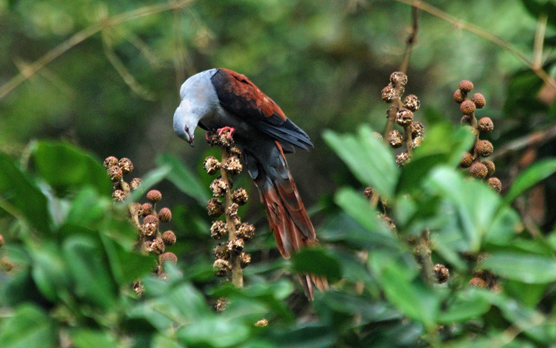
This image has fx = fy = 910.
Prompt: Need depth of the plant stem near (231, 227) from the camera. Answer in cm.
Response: 169.9 cm

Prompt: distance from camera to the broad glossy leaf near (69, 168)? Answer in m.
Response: 1.305 m

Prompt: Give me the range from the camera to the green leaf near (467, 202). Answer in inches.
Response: 48.0 in

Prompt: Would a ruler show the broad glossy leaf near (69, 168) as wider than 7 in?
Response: no

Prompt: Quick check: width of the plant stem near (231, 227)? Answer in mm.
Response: 14 mm

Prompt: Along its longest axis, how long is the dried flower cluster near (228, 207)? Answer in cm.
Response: 33.2 cm

